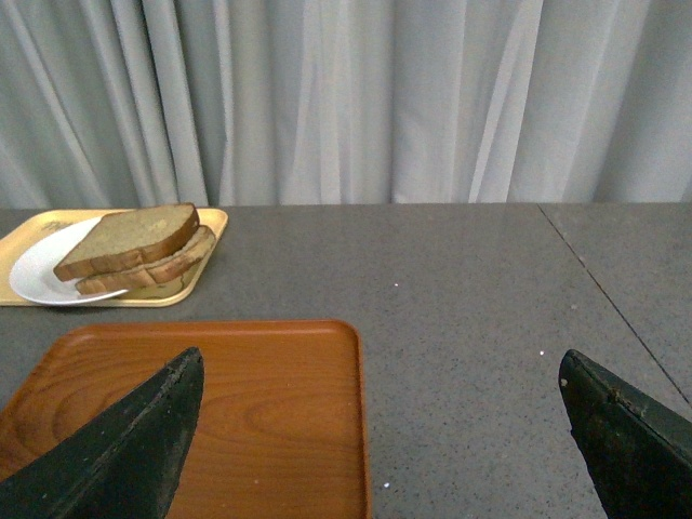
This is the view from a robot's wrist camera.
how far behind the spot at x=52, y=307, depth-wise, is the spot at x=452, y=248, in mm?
The spot at x=452, y=248 is 97 mm farther back.
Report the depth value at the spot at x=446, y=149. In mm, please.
The camera is 620 mm from the spot at x=446, y=149.
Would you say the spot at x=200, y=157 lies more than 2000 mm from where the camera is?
No.
